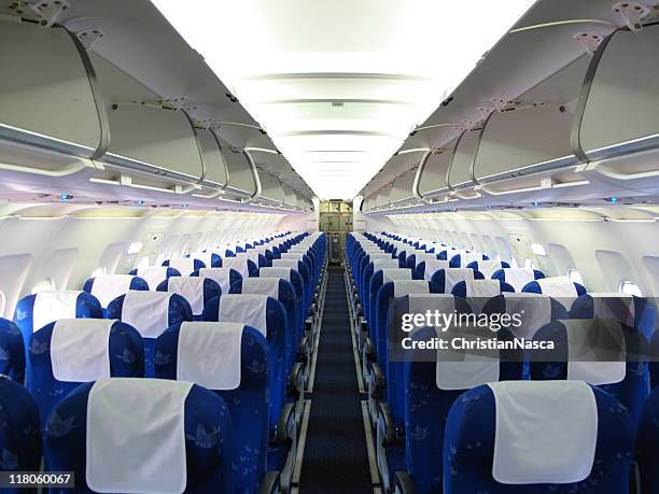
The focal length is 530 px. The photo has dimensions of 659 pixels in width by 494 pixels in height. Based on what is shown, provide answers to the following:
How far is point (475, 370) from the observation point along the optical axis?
2.97 metres

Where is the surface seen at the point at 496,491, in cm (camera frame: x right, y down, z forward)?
(57, 83, 180)

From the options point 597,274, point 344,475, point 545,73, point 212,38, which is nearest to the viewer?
point 212,38

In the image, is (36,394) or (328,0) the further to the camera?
(36,394)

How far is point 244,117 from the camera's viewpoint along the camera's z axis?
15.8 ft

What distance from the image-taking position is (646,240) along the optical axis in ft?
18.5

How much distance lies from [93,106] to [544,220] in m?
7.06

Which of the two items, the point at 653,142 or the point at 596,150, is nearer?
the point at 653,142

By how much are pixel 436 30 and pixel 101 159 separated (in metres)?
1.91

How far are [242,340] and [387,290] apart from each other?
8.27 ft

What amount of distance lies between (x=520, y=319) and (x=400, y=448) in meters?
1.77

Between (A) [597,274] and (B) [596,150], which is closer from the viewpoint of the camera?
(B) [596,150]

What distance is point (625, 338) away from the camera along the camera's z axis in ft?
10.6

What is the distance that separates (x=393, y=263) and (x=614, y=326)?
223 inches

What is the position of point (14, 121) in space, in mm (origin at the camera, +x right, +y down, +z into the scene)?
(-1364, -546, 2291)

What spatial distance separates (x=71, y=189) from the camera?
3.62 metres

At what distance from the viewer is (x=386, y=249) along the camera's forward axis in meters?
14.4

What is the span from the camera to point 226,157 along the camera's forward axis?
672 cm

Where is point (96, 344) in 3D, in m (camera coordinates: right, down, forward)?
(-1.37, 0.58, 3.12)

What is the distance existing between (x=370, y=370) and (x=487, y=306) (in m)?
1.27

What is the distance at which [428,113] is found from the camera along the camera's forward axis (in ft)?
12.9

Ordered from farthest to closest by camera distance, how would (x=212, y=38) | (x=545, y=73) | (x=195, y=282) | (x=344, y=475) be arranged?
1. (x=195, y=282)
2. (x=344, y=475)
3. (x=545, y=73)
4. (x=212, y=38)

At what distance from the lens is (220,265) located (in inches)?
388
